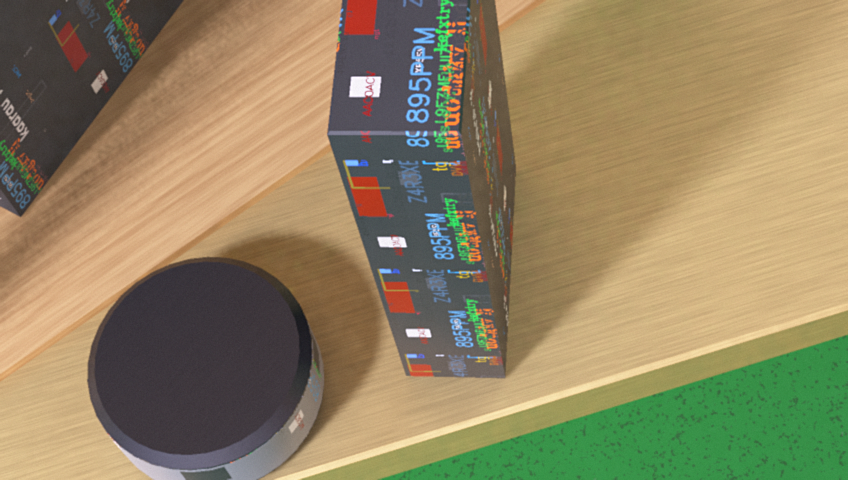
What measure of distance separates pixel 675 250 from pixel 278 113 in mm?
174

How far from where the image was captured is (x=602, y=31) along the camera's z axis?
26.73 inches

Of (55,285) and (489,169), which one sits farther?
(55,285)

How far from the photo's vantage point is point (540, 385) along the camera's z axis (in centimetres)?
61.1

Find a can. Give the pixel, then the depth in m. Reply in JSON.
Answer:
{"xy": [206, 372], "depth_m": 0.590}

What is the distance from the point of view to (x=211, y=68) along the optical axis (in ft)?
2.25

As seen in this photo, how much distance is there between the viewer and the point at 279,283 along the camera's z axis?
1.991ft

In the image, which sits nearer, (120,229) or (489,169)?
(489,169)

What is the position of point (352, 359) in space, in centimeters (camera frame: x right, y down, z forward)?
(-2.8, 4.6, 62.5)

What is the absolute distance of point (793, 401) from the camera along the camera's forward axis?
1483 millimetres

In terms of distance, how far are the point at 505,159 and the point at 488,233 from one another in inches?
2.78

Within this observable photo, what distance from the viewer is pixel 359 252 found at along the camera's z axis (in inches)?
25.40

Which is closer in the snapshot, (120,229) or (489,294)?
(489,294)

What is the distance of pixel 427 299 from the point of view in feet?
1.81

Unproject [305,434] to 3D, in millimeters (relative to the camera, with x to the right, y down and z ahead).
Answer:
(-44, 73, 605)

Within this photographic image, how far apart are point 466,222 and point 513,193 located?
0.476ft

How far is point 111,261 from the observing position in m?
0.65

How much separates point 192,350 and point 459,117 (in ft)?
0.61
